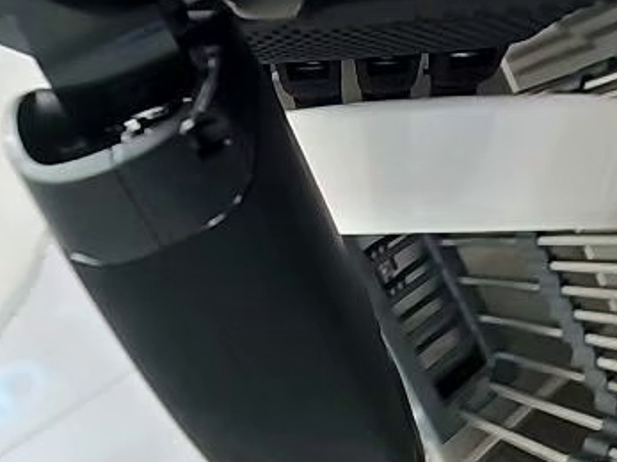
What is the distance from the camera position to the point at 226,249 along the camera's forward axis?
58 millimetres

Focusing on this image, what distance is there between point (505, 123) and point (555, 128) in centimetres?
1.2

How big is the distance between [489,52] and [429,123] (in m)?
0.025

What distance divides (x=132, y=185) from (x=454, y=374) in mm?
339

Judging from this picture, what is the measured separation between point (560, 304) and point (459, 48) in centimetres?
24.9

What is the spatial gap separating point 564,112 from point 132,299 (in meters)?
0.107

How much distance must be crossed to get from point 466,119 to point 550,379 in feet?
0.897

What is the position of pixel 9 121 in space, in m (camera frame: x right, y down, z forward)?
(-0.031, -0.011, 0.055)

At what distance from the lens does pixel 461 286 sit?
353 mm

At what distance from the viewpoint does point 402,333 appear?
33.9 cm

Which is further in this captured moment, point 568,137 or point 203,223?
point 568,137

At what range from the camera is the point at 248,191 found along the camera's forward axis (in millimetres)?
57

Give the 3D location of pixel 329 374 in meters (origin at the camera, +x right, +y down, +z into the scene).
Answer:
(0.003, 0.018, 0.067)

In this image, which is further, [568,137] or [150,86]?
[568,137]

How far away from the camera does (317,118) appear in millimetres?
133

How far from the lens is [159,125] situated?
0.054 meters

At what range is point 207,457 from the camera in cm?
7.4

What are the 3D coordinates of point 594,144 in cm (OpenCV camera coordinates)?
(6.9, -2.1, 12.7)

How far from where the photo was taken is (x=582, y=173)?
131 millimetres

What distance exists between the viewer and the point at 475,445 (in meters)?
0.374

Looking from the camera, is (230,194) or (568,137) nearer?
(230,194)
